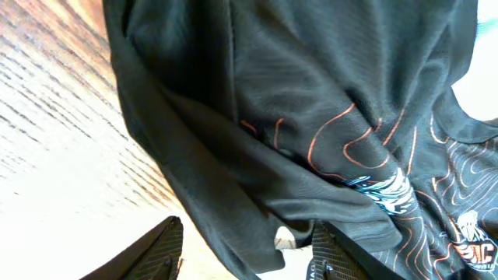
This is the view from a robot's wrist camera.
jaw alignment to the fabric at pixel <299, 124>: Right 2 cm and up 3 cm
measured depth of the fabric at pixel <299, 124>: 11 cm
